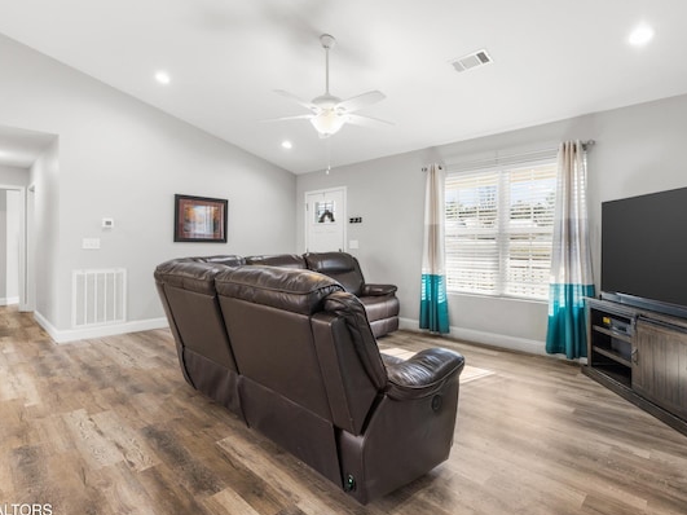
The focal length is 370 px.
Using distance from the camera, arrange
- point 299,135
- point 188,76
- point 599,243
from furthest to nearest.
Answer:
point 299,135 → point 188,76 → point 599,243

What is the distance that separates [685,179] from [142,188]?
615 cm

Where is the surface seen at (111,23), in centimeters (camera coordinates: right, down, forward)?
(-230, -232, 371)

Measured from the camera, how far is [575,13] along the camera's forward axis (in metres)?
2.58

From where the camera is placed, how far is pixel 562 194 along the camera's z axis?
3802 millimetres

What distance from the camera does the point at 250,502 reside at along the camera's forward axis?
5.54 ft

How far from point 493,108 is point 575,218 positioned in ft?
4.68

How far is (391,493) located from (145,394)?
217 centimetres

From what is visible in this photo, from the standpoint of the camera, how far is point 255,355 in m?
1.98

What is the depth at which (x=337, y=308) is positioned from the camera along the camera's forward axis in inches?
57.2

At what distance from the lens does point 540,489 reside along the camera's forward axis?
178cm

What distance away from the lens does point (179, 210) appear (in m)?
5.51

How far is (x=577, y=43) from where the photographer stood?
2837 millimetres

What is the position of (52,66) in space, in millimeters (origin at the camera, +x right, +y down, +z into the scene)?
(-3467, -2274, 4457)

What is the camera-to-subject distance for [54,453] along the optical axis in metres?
2.11

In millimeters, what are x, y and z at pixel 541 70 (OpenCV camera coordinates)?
(1744, -1645, 3219)

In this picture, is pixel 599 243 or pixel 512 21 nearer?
pixel 512 21

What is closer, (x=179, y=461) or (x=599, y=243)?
(x=179, y=461)

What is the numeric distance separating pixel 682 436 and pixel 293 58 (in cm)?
433

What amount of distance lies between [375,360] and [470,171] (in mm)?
3799

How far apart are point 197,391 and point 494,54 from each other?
374 cm

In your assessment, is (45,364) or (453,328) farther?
(453,328)

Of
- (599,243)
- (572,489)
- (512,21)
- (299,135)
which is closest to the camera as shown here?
(572,489)
